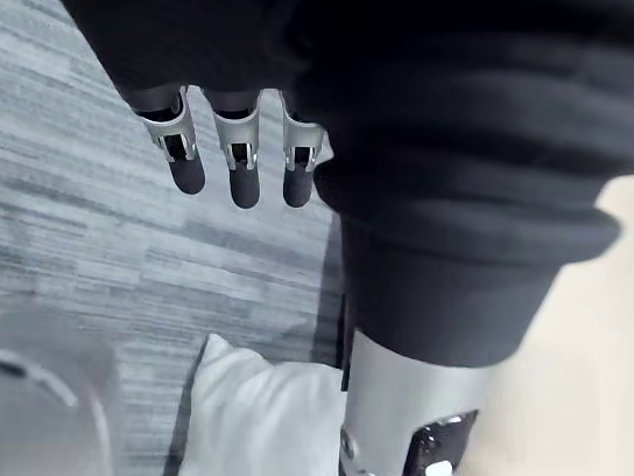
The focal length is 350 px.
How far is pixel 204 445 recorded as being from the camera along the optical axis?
1.713ft

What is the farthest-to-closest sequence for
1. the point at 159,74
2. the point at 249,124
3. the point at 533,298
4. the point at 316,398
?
the point at 316,398
the point at 249,124
the point at 159,74
the point at 533,298

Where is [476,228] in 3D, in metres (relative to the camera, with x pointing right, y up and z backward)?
(0.024, 0.001, -0.055)

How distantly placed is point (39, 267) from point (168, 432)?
0.963 ft

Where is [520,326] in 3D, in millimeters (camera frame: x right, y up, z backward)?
(38, -17, -67)

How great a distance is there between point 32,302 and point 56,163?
0.196m

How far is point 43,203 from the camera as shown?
48.9 cm

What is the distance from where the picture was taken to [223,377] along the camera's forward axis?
55.7cm

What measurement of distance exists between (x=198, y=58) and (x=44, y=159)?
21.94 inches

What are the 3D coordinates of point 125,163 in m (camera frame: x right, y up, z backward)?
(-0.299, 0.115, -0.549)

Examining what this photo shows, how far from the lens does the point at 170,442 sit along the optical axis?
50.5cm

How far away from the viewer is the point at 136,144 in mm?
562

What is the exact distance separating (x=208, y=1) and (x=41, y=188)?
1.849 feet

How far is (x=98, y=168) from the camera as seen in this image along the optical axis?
530mm

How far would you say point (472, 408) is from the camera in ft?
0.253

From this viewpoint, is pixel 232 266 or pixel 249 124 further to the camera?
pixel 232 266

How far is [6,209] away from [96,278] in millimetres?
141

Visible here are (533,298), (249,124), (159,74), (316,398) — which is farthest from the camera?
(316,398)

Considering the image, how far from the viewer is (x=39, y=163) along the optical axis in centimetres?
49.3

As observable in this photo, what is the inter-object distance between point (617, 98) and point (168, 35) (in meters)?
0.077

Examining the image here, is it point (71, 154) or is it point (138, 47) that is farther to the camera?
point (71, 154)

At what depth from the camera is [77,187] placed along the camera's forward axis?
51.3 centimetres
